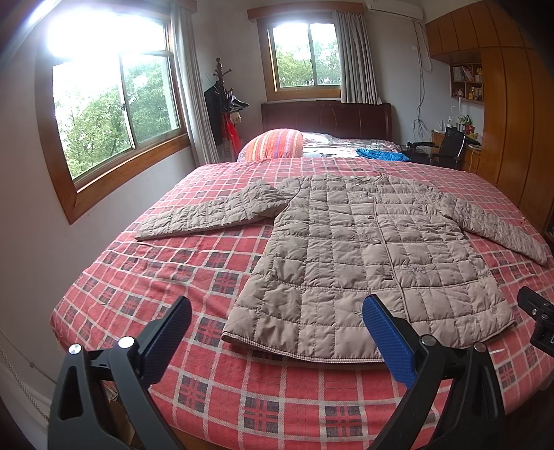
1. Estimate how far the spot at (135, 186) lies from the spot at (357, 142) in the physical scene. (Unit: inches) Reply in plain English.
Approximately 94.4 inches.
2. What's the distance from my viewpoint to the red plaid cover near (194, 269), in inches? Reply in plain English.
15.3 inches or so.
